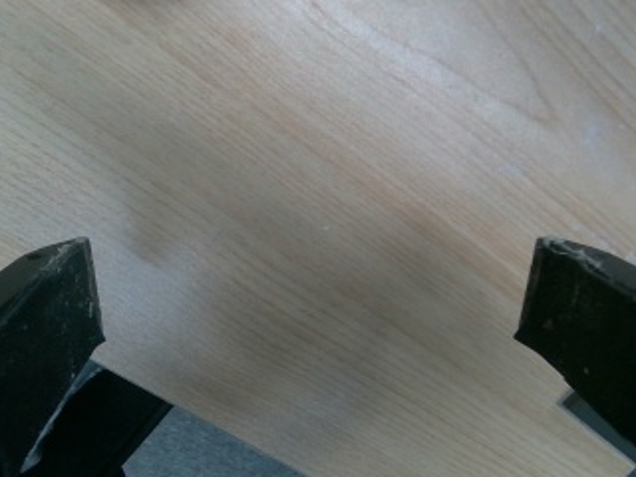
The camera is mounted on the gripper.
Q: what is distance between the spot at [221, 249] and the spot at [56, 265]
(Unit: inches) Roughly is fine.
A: 2 in
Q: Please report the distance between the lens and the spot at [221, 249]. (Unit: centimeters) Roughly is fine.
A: 11 cm
